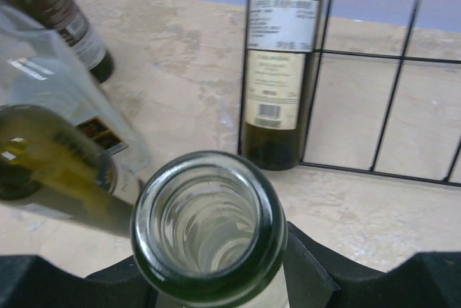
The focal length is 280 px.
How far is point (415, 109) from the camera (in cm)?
38.9
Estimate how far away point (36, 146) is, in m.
0.18
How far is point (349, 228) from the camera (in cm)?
33.5
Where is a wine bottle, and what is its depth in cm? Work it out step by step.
Pixel: (36, 167)
Opposite edges: (35, 208), (59, 116)
Size in the image = sqrt((59 - 35)**2 + (208 - 116)**2) = 95 px
True size ~ 6.8 cm
Depth = focal length * true size / size in the image = 280 * 6.8 / 95 = 20.0 cm
